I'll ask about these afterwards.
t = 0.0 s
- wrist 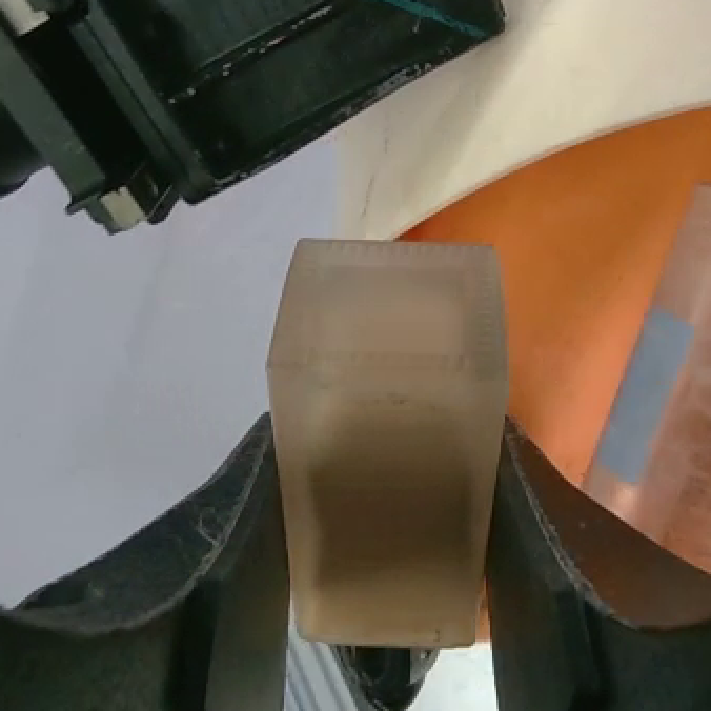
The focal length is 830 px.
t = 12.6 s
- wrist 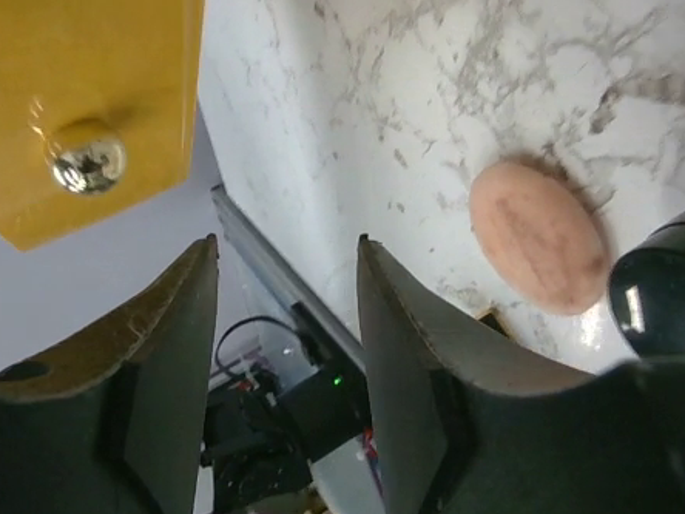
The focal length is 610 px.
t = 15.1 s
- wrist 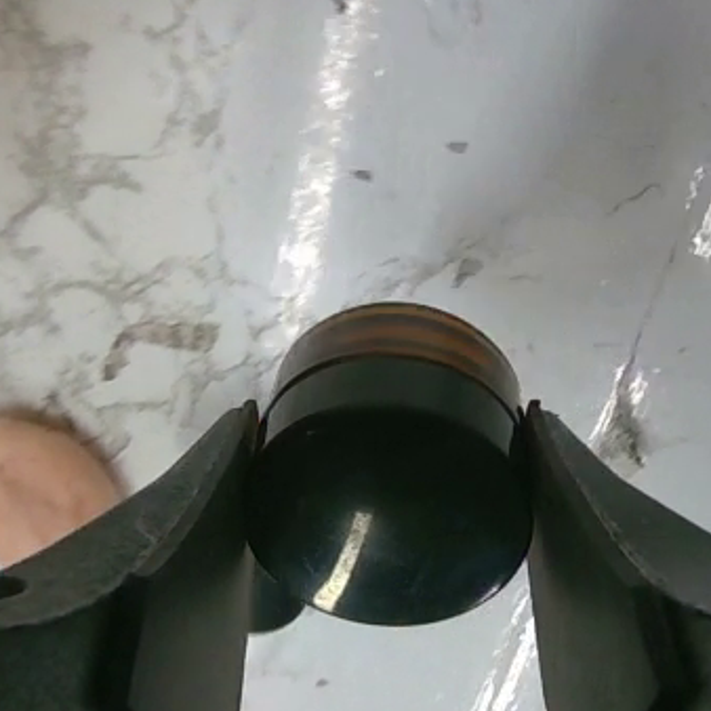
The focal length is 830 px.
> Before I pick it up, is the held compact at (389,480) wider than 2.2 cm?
Yes
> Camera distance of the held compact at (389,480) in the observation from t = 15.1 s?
That's 12.3 cm.
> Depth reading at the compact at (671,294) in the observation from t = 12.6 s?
It's roughly 14.1 cm from the lens.
